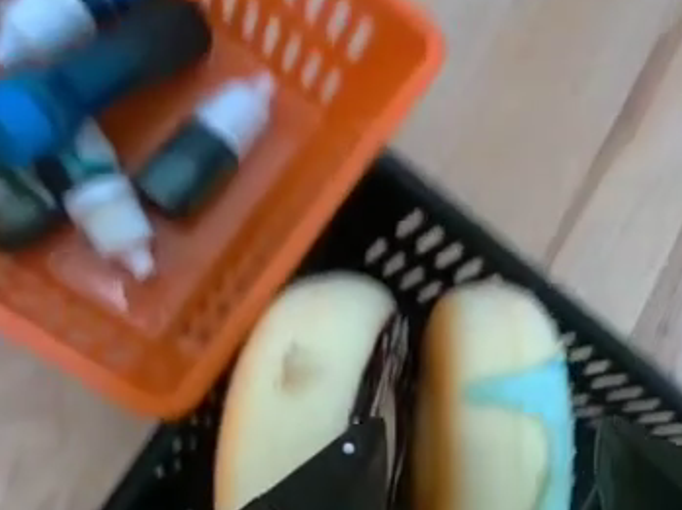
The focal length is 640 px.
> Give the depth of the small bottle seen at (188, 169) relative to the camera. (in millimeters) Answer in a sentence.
The camera is 170 millimeters from the small bottle seen at (188, 169).
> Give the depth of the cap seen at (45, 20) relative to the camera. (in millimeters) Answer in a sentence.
The camera is 156 millimeters from the cap seen at (45, 20).
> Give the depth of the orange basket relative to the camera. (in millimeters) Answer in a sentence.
The camera is 169 millimeters from the orange basket.
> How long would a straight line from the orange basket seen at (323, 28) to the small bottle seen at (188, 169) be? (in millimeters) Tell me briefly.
Straight line: 52 millimeters.
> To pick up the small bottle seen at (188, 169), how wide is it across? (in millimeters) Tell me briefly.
17 millimeters wide.
